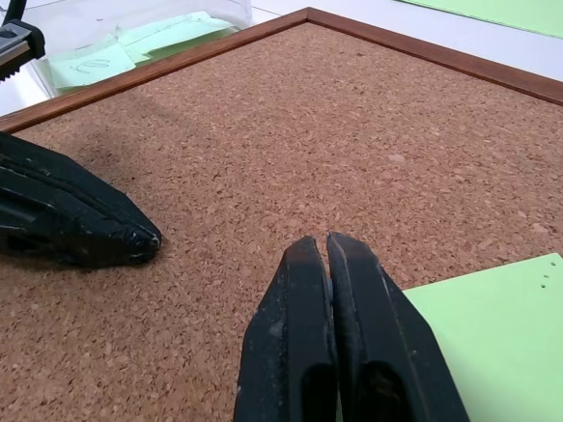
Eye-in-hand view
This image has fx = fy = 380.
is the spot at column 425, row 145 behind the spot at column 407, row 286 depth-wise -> yes
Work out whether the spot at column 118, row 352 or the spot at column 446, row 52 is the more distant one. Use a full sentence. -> Of the spot at column 118, row 352 and the spot at column 446, row 52, the one farther from the camera is the spot at column 446, row 52.
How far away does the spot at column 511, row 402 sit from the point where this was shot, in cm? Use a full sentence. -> The distance from the camera to the spot at column 511, row 402 is 8.3 cm.
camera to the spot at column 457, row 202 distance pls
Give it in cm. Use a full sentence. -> The z-distance from the camera to the spot at column 457, row 202 is 12.9 cm.
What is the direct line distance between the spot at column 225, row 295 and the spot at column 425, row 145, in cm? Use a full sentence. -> A string stretched from the spot at column 225, row 295 to the spot at column 425, row 145 would measure 10.1 cm.
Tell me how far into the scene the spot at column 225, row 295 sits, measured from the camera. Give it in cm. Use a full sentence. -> The spot at column 225, row 295 is at a depth of 10.9 cm.
